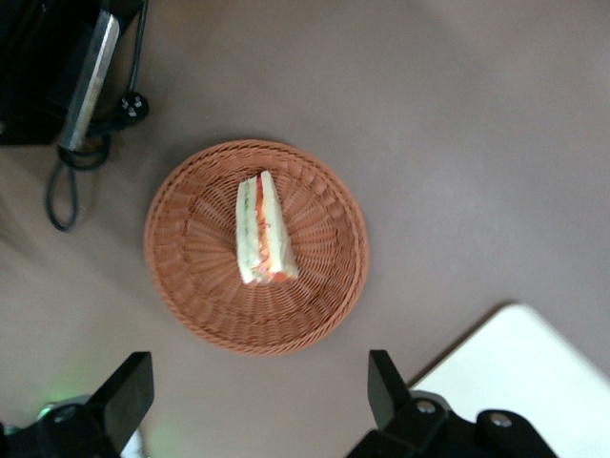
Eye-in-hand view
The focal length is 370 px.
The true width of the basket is 0.29 m.
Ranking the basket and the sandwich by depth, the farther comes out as the basket.
